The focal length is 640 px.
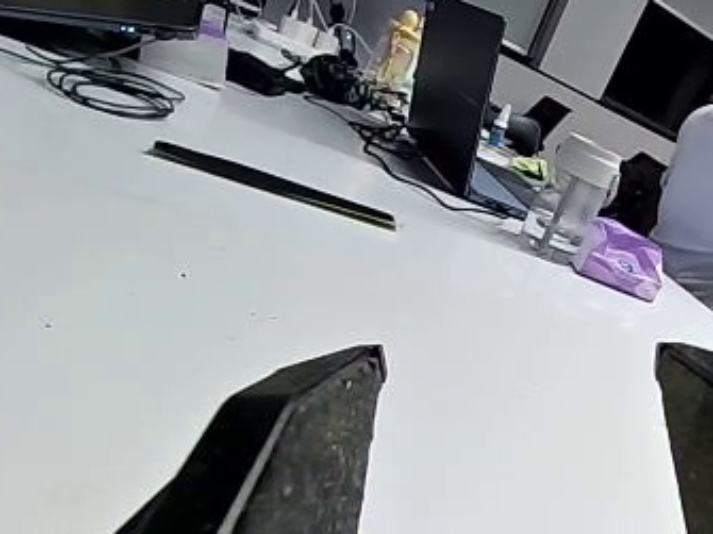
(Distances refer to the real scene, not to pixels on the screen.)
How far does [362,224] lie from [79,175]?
23.5 centimetres

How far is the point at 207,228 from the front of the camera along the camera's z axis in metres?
0.487

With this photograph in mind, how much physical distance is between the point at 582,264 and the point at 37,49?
0.606 meters

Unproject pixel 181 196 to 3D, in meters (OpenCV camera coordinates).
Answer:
(-0.124, -0.050, 0.526)

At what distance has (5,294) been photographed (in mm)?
336

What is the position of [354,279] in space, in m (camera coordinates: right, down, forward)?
(-0.001, 0.010, 0.499)

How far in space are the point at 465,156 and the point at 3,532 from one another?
2.458 ft

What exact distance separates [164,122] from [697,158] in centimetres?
83.4

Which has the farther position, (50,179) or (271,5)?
(271,5)

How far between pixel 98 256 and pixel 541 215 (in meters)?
0.534

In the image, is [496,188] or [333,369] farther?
[496,188]

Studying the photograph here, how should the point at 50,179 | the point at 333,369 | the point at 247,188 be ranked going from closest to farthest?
the point at 333,369
the point at 50,179
the point at 247,188

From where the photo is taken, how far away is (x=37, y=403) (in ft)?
0.907

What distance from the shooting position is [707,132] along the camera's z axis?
3.359 ft

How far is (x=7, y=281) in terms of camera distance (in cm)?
34.6

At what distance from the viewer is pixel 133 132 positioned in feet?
2.012

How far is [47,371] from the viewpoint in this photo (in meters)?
0.294

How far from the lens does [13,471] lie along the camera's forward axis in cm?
24.2

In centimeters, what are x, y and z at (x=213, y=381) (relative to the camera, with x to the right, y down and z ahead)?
(-6.5, 5.5, 32.4)

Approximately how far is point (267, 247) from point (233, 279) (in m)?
0.070

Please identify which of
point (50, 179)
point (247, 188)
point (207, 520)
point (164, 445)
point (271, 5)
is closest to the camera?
point (207, 520)

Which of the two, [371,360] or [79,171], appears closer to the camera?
[371,360]

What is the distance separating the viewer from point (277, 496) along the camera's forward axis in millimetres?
68
